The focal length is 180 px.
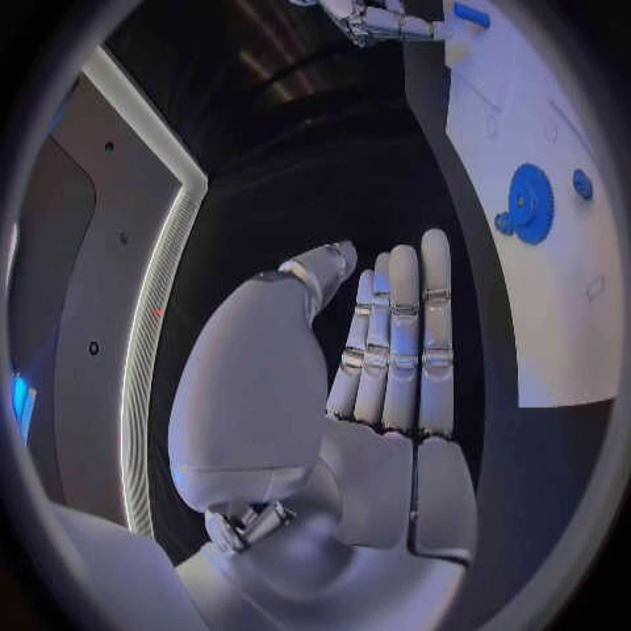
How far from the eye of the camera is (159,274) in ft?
3.005

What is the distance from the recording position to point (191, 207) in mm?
1062

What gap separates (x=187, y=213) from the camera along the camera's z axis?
1044 millimetres
